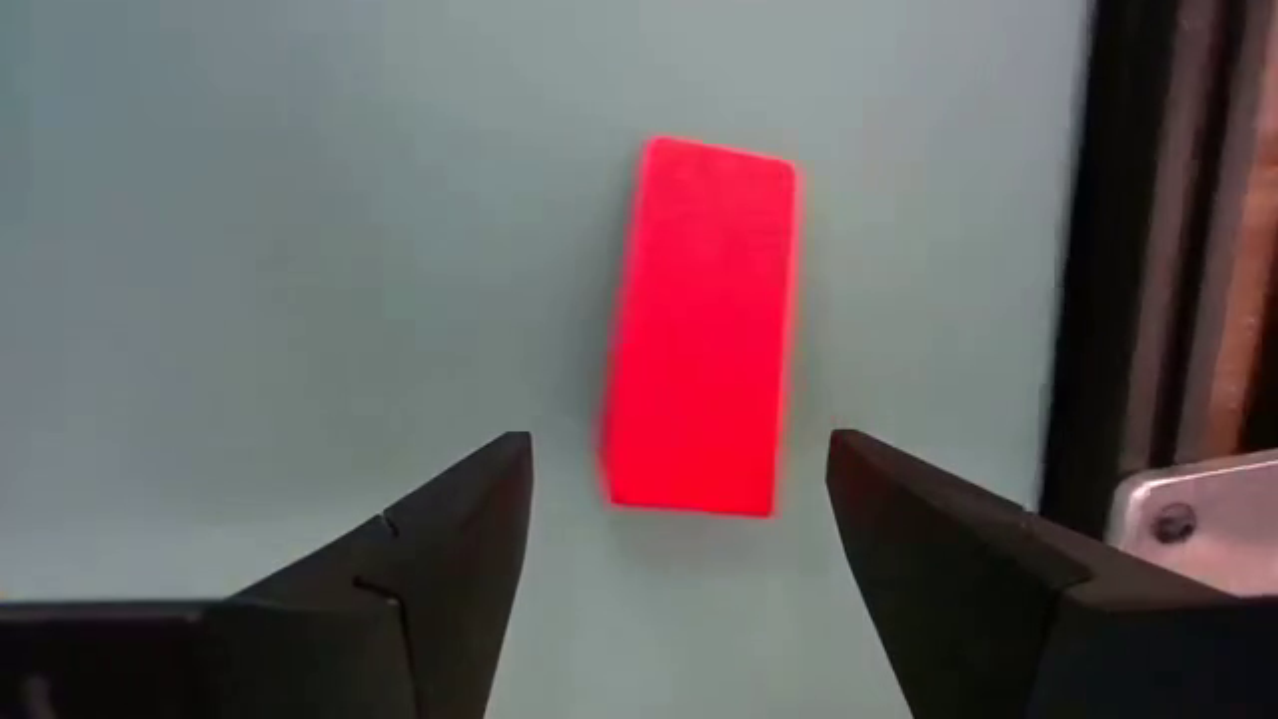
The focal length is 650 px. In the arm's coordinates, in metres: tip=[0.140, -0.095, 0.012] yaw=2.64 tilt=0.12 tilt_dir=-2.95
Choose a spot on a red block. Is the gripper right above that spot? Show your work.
Red block: at (697, 328)
Where the gripper would land: (685, 431)
Error right in the picture ≈ 0.003 m
Error up in the picture ≈ 0.019 m
Picture right, in the arm's axes = (cos(yaw), sin(yaw)) = (cos(2.64), sin(2.64)) = (-0.877, 0.481)
Picture up, in the arm's axes = (-sin(yaw), cos(yaw)) = (-0.481, -0.877)
Move = error right × picture right + error up × picture up = 0.003 × (-0.877, 0.481) + 0.019 × (-0.481, -0.877) = (-0.012, -0.015) m
New position = tip + move = (0.140, -0.095) + (-0.012, -0.015) = (0.128, -0.110) m
Length of the move = √((-0.012)² + (-0.015)²) = 0.019 m
Lined up (within 0.02 m)? 0.019 < 0.02, so yes
